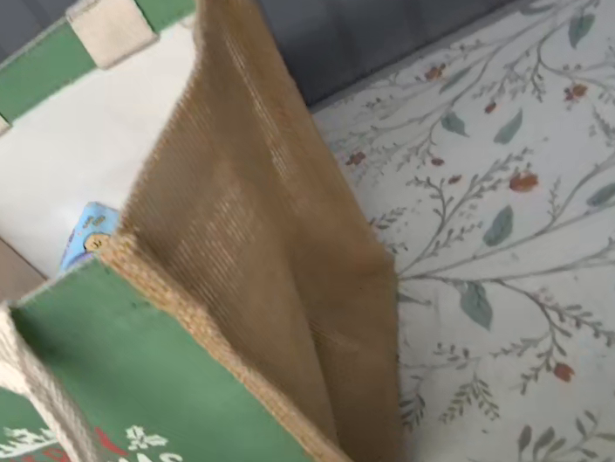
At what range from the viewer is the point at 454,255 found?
416 millimetres

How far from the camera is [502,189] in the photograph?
0.438 m

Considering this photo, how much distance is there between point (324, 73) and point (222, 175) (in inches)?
15.68

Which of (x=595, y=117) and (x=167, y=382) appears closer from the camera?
(x=167, y=382)

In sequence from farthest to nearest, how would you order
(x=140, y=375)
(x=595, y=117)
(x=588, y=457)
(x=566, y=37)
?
(x=566, y=37)
(x=595, y=117)
(x=588, y=457)
(x=140, y=375)

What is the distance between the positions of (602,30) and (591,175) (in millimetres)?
129

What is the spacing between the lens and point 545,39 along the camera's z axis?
51.6cm

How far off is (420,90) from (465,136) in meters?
0.073

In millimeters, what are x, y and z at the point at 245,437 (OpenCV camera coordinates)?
(-27, 83, 248)

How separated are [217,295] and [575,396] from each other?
215 mm

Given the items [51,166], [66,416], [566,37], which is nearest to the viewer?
[66,416]

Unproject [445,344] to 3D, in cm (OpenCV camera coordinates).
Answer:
(7.5, 6.4, 37.7)

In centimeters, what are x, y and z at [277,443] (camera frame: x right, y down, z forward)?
(-1.4, 8.7, 25.5)

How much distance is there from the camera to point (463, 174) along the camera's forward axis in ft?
1.513

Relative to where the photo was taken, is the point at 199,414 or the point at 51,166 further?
the point at 51,166

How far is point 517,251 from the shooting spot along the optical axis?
0.402 meters

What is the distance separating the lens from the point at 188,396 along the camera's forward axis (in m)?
0.223

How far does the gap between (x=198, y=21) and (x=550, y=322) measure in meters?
0.250

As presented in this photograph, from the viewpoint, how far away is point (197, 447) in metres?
0.256

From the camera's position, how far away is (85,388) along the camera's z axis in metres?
0.214

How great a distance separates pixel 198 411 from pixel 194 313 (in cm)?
7.1

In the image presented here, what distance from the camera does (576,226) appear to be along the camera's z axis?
399 millimetres
